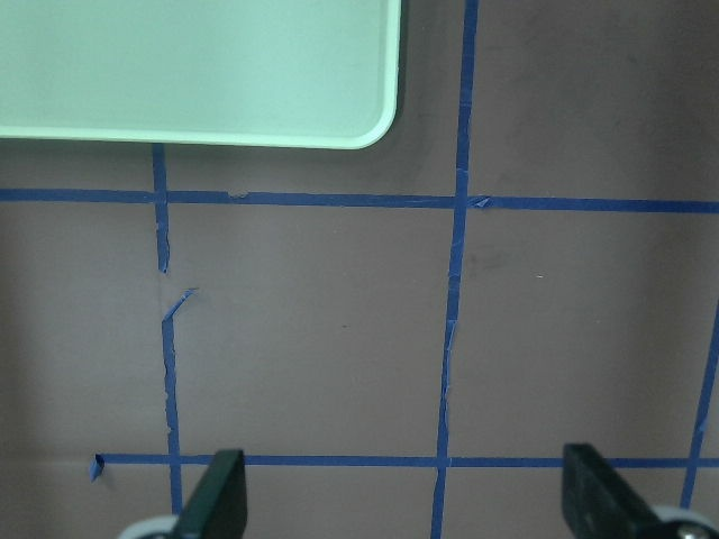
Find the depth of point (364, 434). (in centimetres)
47.4
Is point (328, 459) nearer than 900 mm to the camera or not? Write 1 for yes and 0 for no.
1
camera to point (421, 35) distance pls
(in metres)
0.397
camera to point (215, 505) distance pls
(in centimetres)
11.6
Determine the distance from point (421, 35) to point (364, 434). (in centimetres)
33.9
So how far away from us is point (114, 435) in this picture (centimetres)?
46.7
